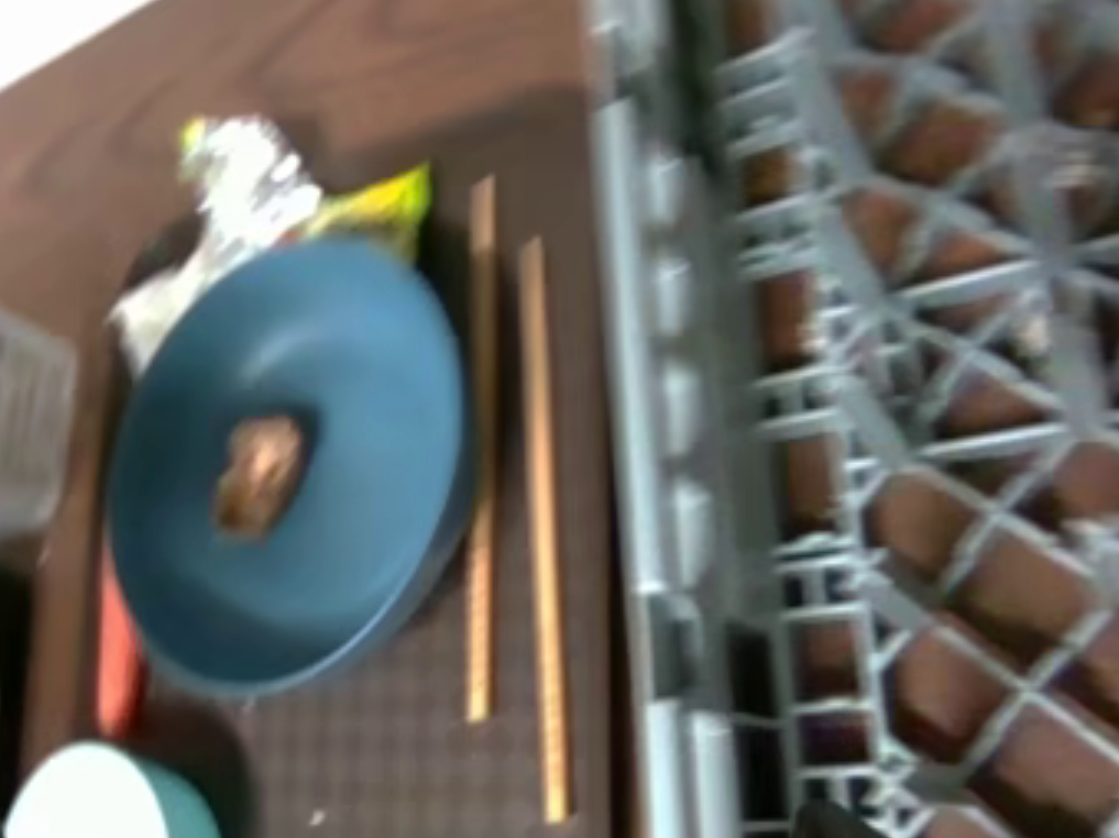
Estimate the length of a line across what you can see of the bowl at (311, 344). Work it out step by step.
Real span ≈ 19.1 cm
Opposite edges: (251, 263), (325, 672)
Apparent span = √((325 − 251)² + (672 − 263)²) = 416 px
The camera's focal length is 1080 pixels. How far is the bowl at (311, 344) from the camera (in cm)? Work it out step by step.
Depth = focal length × real span ÷ apparent span = 1080 × 19.1 ÷ 416 = 49.6 cm
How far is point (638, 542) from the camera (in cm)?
29.8
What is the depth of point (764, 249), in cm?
38.8
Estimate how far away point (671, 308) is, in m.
0.33
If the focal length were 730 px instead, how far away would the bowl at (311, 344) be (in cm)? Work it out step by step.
Depth = focal length × real span ÷ apparent span = 730 × 19.1 ÷ 416 = 33.5 cm
